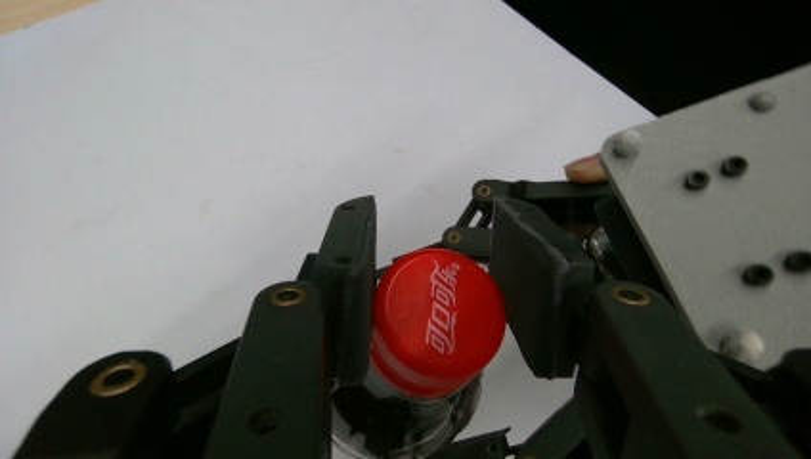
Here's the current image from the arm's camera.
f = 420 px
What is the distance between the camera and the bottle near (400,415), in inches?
~5.2 in
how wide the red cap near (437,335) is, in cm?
~2.9 cm
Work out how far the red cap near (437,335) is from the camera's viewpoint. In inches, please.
~3.4 in
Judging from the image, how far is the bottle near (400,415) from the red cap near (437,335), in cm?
~6.1 cm
